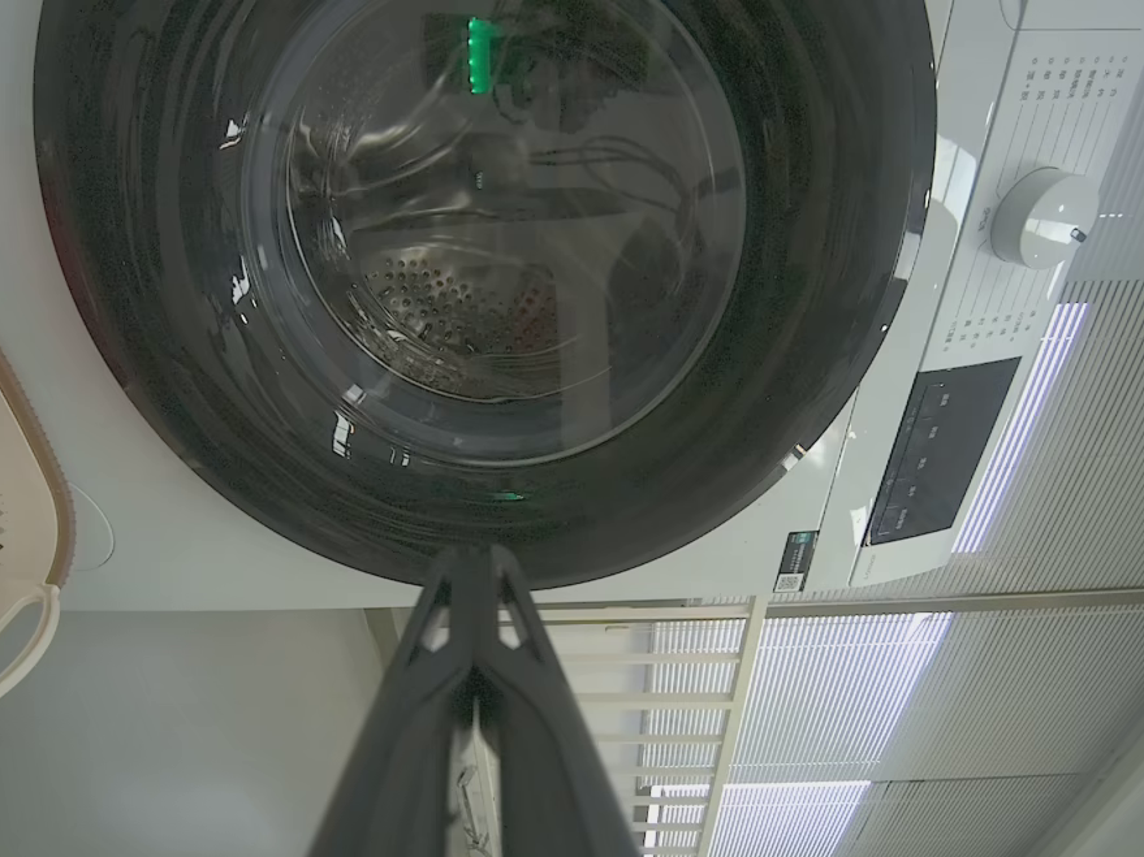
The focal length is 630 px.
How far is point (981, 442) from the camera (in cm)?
44.2
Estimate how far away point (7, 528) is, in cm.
42.3
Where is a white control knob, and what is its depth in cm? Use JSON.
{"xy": [1045, 212], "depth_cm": 33.8}
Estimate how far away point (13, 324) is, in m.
0.400
